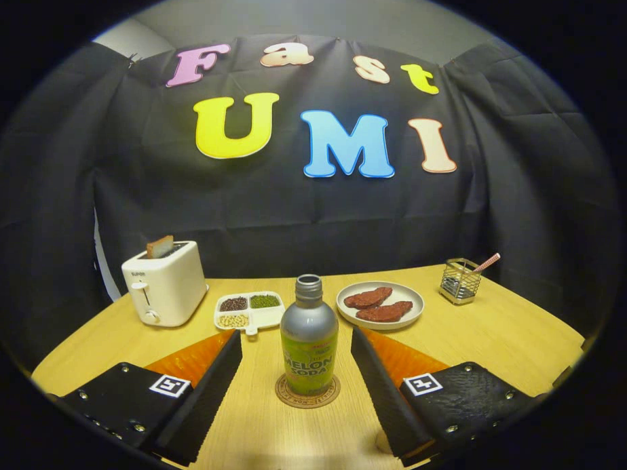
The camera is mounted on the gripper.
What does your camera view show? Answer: Your gripper's fingers are open on either side of a bottle on a wooden table, with a toaster, a divided dish, a plate of food and a wire basket farther back, and colorful letters on a black curtain behind.
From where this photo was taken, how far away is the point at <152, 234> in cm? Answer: 61.8cm.
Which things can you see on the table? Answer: toaster with bread, divided dish, bottle, coaster, plate of meat, wire basket
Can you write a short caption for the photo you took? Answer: A bottle stands on a coaster between two gripper fingers, with a toaster and food behind it.
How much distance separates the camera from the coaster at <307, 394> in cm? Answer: 20.7cm.
